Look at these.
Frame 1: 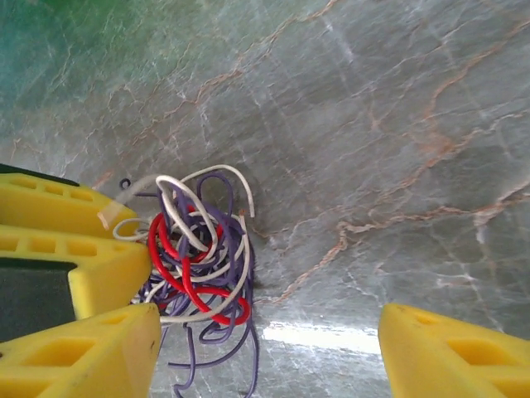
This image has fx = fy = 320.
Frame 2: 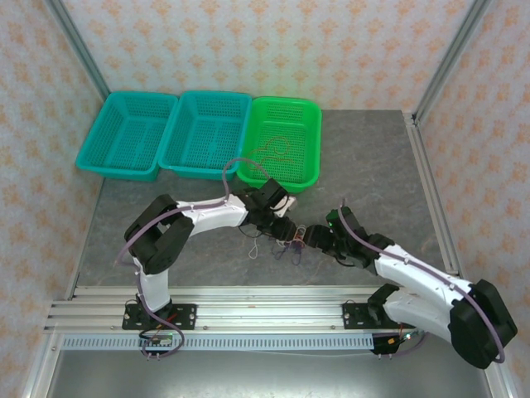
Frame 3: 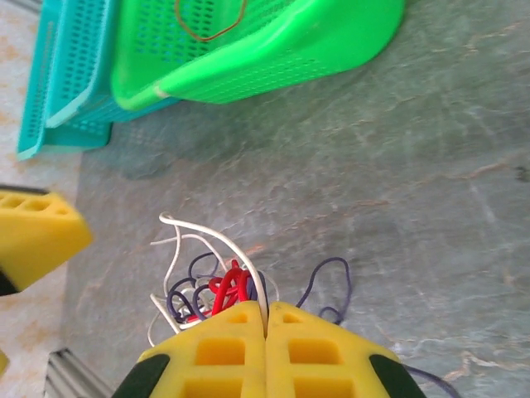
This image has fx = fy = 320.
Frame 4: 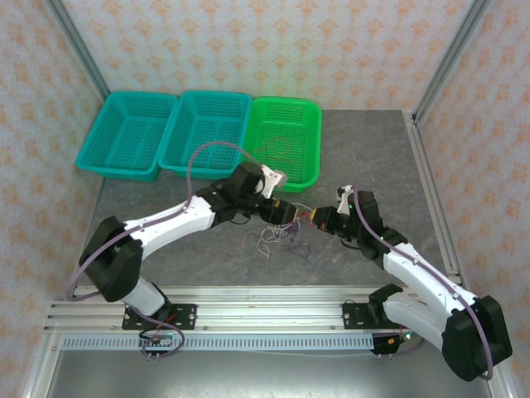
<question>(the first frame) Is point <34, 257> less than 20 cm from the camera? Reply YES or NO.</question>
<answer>YES.</answer>
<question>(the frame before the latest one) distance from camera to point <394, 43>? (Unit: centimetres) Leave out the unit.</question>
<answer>20.3</answer>
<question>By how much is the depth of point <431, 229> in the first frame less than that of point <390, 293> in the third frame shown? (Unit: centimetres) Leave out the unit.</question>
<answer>6.9</answer>
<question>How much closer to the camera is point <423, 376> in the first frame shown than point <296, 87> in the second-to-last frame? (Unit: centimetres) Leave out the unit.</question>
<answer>19.1</answer>
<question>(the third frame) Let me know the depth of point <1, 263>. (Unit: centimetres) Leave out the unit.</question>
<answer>16.9</answer>
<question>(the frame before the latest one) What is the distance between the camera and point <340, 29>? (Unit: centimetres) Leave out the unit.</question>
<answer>16.5</answer>
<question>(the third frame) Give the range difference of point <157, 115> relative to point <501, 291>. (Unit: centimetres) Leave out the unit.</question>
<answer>29.0</answer>
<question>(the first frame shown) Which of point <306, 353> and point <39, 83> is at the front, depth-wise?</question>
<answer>point <306, 353></answer>
